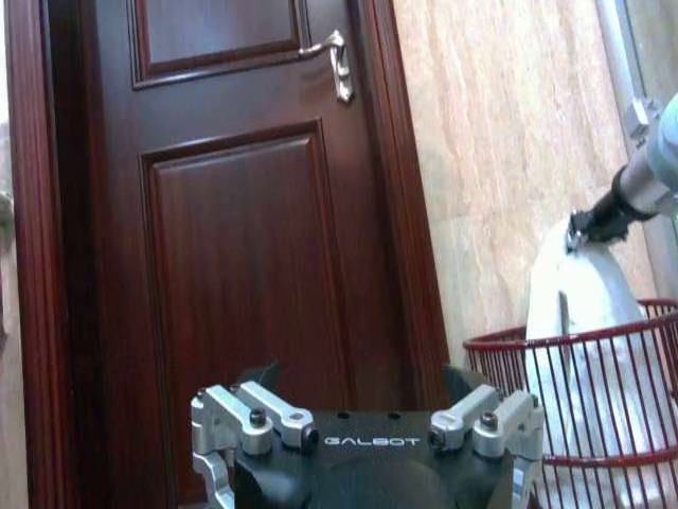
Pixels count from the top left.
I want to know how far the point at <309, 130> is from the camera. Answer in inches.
33.7in
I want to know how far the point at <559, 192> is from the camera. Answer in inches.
30.0in
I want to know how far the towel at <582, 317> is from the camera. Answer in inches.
21.8in
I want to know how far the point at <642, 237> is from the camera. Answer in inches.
29.7in
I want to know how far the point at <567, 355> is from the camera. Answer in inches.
20.9in
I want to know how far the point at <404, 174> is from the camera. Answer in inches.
28.9in
